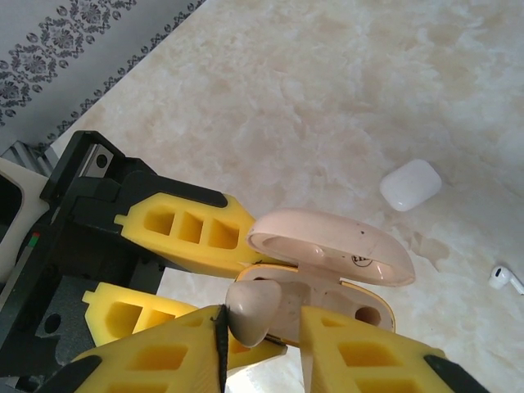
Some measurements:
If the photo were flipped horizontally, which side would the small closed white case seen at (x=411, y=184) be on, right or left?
left
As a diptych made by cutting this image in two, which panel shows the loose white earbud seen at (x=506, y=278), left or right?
right
